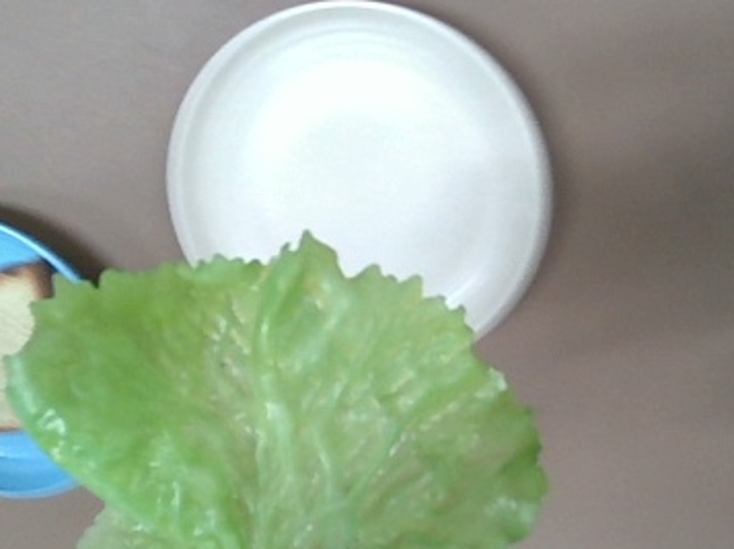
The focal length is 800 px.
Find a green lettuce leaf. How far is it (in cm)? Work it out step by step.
Position in the image: (258, 418)
Opposite edges: (104, 499), (534, 425)
Apparent size = √((534 − 104)² + (499 − 425)²) = 436 px
Real size ≈ 8.8 cm
Depth = focal length × real size / apparent size = 800 × 8.8 / 436 = 16.1 cm
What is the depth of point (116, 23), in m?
0.424
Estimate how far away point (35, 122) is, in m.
0.452
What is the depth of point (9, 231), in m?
0.451
